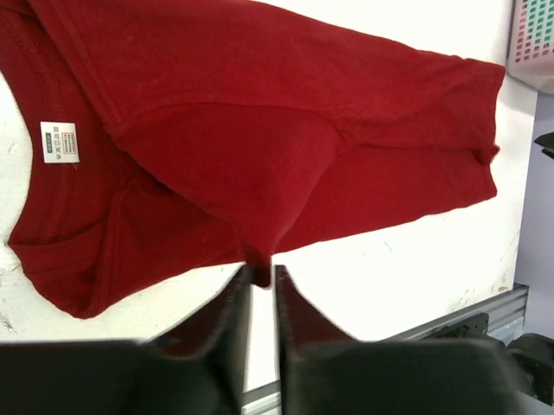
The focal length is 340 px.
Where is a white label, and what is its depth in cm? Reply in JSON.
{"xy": [61, 149], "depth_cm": 21.8}
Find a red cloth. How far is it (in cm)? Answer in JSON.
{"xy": [270, 129], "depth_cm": 28.9}
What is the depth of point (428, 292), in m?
0.521
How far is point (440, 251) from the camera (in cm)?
52.6
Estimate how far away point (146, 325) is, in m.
0.279
